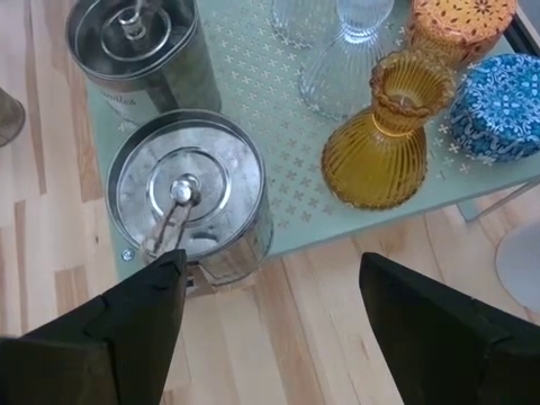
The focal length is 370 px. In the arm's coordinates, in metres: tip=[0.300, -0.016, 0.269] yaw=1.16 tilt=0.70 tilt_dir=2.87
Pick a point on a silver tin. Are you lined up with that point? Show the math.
Silver tin: at (141, 55)
Spot straight below the gripper: (282, 311)
Error right in the picture ~ -0.068 m
Error up in the picture ~ 0.118 m
Picture right, in the arm's axes = (cos(yaw), sin(yaw)) = (cos(1.16), sin(1.16)) = (0.399, 0.917)
Picture up, in the arm's axes = (-sin(yaw), cos(yaw)) = (-0.917, 0.399)
Move = error right * picture right + error up * picture up = -0.068 * (0.399, 0.917) + 0.118 * (-0.917, 0.399) = (-0.135, -0.015) m
Goal = tip + move = (0.300, -0.016) + (-0.135, -0.015) = (0.165, -0.031) m
Length of the move = sqrt((-0.135)**2 + (-0.015)**2) = 0.136 m
Lined up (within 0.02 m)? 0.136 >= 0.02, so no
